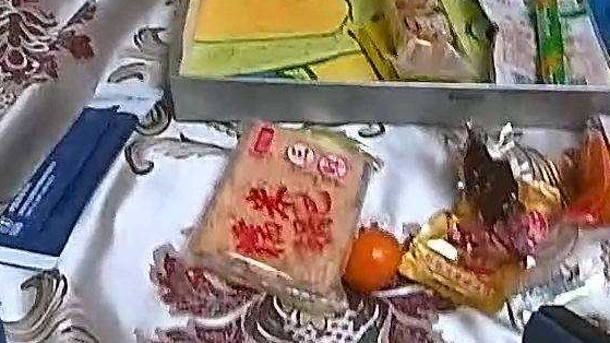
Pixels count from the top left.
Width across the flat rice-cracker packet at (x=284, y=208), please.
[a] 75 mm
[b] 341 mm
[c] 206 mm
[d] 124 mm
a
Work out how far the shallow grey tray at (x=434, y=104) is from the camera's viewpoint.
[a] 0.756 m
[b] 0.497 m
b
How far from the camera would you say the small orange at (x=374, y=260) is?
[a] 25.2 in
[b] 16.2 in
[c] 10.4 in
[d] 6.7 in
b
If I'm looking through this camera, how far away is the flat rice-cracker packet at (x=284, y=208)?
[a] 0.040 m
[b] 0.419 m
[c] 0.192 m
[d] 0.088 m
b
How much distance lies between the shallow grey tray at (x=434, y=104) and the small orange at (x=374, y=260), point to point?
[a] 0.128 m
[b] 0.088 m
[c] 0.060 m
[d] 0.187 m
a
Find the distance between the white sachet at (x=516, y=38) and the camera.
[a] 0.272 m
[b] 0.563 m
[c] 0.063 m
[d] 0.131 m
b
